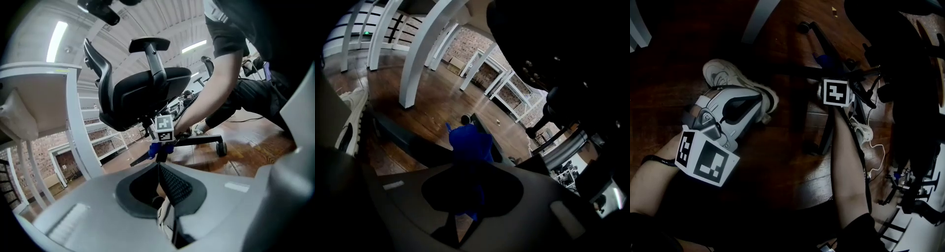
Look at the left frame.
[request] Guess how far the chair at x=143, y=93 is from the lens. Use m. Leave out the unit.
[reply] 0.294
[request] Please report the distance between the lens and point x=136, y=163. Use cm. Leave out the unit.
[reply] 52.7
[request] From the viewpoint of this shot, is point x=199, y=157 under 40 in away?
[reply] yes
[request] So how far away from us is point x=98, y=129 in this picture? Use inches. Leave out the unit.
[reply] 85.5
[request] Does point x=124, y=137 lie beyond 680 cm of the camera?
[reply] no
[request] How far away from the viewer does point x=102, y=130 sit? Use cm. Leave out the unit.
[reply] 228.5
